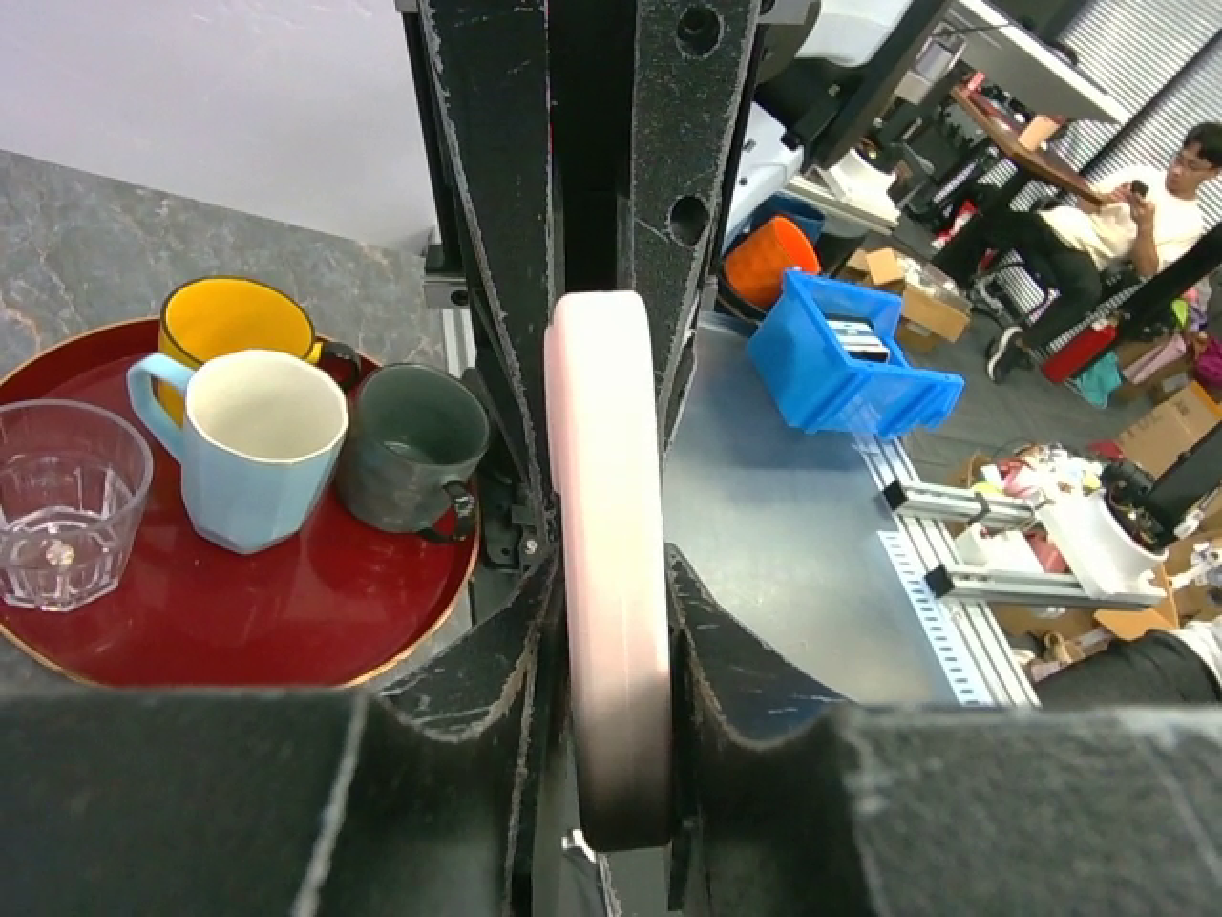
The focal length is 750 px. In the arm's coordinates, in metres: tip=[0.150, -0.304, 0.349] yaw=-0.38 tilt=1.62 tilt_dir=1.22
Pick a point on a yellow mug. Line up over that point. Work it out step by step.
Yellow mug: at (214, 316)
Spot straight below the gripper: (338, 912)
Gap right in the image ~ -0.168 m
Gap up in the image ~ 0.304 m
Image right, in the arm's axes = (cos(yaw), sin(yaw)) = (cos(-0.38), sin(-0.38)) = (0.929, -0.371)
Image up, in the arm's axes = (-sin(yaw), cos(yaw)) = (0.371, 0.929)
Move = gap right * image right + gap up * image up = -0.168 * (0.929, -0.371) + 0.304 * (0.371, 0.929) = (-0.043, 0.345) m
Target = tip + move = (0.150, -0.304) + (-0.043, 0.345) = (0.107, 0.041) m
Distance to move = sqrt((-0.043)**2 + 0.345**2) = 0.348 m
Lined up already (within 0.02 m)? 0.348 >= 0.02, so no
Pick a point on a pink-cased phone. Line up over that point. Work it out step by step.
Pink-cased phone: at (596, 342)
Spot straight below the gripper: (338, 912)
Gap right in the image ~ -0.028 m (measured in the arm's xy plane; from this camera angle, the point appears right of the landing spot)
Gap up in the image ~ -0.013 m (measured in the arm's xy plane; from this camera angle, the point appears above the landing spot)
Image right, in the arm's axes = (cos(yaw), sin(yaw)) = (cos(-0.38), sin(-0.38)) = (0.929, -0.371)
Image up, in the arm's axes = (-sin(yaw), cos(yaw)) = (0.371, 0.929)
Move = gap right * image right + gap up * image up = -0.028 * (0.929, -0.371) + (-0.013) * (0.371, 0.929) = (-0.031, -0.002) m
Target = tip + move = (0.150, -0.304) + (-0.031, -0.002) = (0.119, -0.306) m
Distance to move = sqrt((-0.031)**2 + (-0.002)**2) = 0.031 m
Lined up already (within 0.02 m)? 0.031 >= 0.02, so no
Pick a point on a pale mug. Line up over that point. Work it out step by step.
Pale mug: at (256, 444)
Spot straight below the gripper: (338, 912)
Gap right in the image ~ -0.108 m
Gap up in the image ~ 0.189 m
Image right, in the arm's axes = (cos(yaw), sin(yaw)) = (cos(-0.38), sin(-0.38)) = (0.929, -0.371)
Image up, in the arm's axes = (-sin(yaw), cos(yaw)) = (0.371, 0.929)
Move = gap right * image right + gap up * image up = -0.108 * (0.929, -0.371) + 0.189 * (0.371, 0.929) = (-0.030, 0.216) m
Target = tip + move = (0.150, -0.304) + (-0.030, 0.216) = (0.120, -0.088) m
Distance to move = sqrt((-0.030)**2 + 0.216**2) = 0.218 m
Lined up already (within 0.02 m)? 0.218 >= 0.02, so no
